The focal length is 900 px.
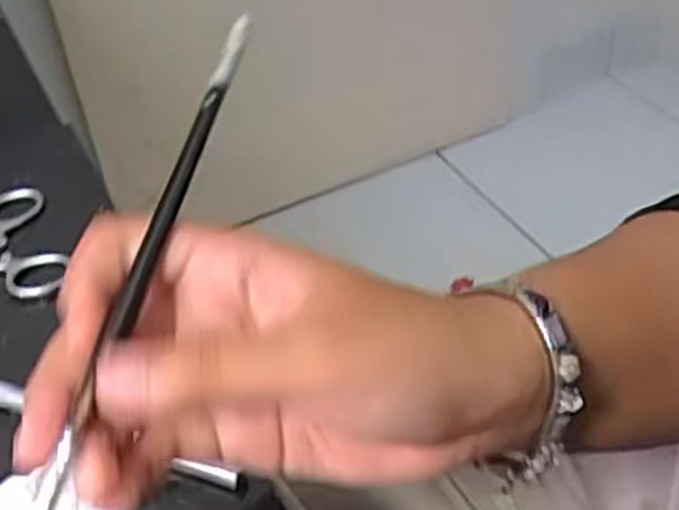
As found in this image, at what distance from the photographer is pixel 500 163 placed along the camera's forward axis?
1740 millimetres

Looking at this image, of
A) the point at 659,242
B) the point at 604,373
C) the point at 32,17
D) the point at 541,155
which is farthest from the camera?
the point at 541,155

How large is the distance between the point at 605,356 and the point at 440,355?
0.239ft

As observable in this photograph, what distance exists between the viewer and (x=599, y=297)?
0.296 metres

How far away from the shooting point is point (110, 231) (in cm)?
24.5

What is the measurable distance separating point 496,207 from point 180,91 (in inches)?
28.35

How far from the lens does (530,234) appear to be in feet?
5.967

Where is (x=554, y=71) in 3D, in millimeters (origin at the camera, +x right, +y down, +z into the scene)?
(417, -358, 1831)

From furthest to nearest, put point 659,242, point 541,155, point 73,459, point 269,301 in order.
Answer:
point 541,155
point 659,242
point 269,301
point 73,459

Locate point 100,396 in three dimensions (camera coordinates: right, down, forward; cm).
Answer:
(-5.9, 3.5, 21.9)

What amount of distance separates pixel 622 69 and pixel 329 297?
1628 mm

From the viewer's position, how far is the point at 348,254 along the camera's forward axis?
175.7cm

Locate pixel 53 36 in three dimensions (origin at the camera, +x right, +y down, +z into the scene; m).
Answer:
(-0.371, -0.285, 1.145)

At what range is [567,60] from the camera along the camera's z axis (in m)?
1.785

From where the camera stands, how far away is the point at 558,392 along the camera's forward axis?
0.268m

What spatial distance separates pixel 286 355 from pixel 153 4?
994mm

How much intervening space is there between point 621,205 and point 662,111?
0.201m

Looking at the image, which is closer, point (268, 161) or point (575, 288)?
point (575, 288)

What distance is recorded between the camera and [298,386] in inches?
8.98

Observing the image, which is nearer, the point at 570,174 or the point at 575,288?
the point at 575,288

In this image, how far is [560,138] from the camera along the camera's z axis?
5.773 ft

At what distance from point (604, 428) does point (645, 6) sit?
1.598 m
